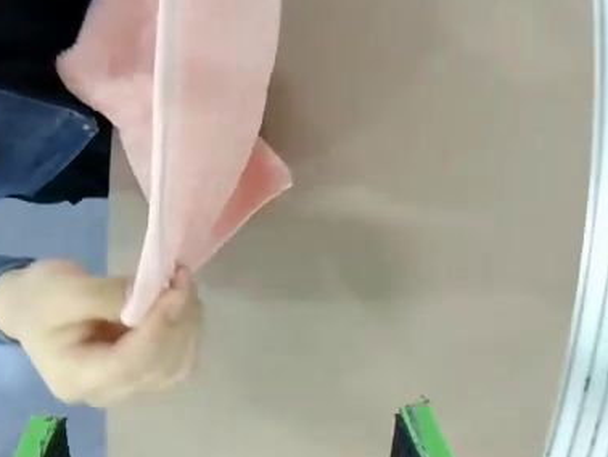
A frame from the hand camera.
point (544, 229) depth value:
582 millimetres
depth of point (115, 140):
764 millimetres
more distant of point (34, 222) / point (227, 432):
point (34, 222)
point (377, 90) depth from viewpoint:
634 millimetres
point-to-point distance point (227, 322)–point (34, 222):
1526 millimetres
